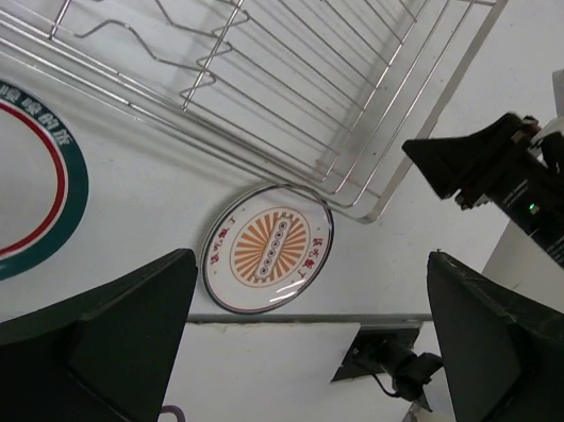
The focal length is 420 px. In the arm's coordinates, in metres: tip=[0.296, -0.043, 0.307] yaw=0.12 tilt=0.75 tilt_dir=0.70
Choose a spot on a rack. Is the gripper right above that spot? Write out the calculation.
Rack: pixel (293, 66)
Where the gripper would land: (108, 101)
Error right in the image ≈ 0.187 m
Error up in the image ≈ 0.010 m
Image right, in the arm's axes = (cos(yaw), sin(yaw)) = (cos(0.12), sin(0.12)) = (0.993, 0.120)
Image up, in the arm's axes = (-sin(yaw), cos(yaw)) = (-0.120, 0.993)
Move = error right · image right + error up · image up = 0.187 · (0.993, 0.120) + 0.010 · (-0.120, 0.993) = (0.184, 0.032) m
Target = tip + move = (0.296, -0.043) + (0.184, 0.032) = (0.480, -0.011) m
Length of the move = √(0.184² + 0.032²) = 0.187 m
Lined up (within 0.02 m)? 0.187 ≥ 0.02, so no
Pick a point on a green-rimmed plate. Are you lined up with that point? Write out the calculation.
Green-rimmed plate: pixel (39, 176)
Where the gripper would land: (108, 101)
Error right in the image ≈ -0.067 m
Error up in the image ≈ -0.052 m
Image right, in the arm's axes = (cos(yaw), sin(yaw)) = (cos(0.12), sin(0.12)) = (0.993, 0.120)
Image up, in the arm's axes = (-sin(yaw), cos(yaw)) = (-0.120, 0.993)
Move = error right · image right + error up · image up = -0.067 · (0.993, 0.120) + (-0.052) · (-0.120, 0.993) = (-0.060, -0.060) m
Target = tip + move = (0.296, -0.043) + (-0.060, -0.060) = (0.236, -0.103) m
Length of the move = √((-0.060)² + (-0.060)²) = 0.085 m
Lined up (within 0.02 m)? 0.085 ≥ 0.02, so no
